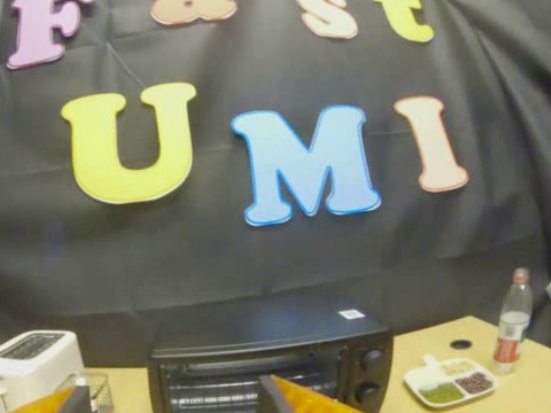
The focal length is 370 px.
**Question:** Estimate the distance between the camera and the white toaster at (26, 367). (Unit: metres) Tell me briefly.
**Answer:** Maybe 0.418 metres.

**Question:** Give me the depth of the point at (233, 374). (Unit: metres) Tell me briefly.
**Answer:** Close to 0.641 metres.

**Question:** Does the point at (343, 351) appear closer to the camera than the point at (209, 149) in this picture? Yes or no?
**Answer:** yes

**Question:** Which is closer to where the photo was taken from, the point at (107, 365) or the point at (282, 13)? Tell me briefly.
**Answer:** The point at (107, 365), I think.

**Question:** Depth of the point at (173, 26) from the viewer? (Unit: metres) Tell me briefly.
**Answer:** Looks like 0.934 metres.

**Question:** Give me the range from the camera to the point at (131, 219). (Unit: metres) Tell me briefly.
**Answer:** Its depth is about 0.828 metres.

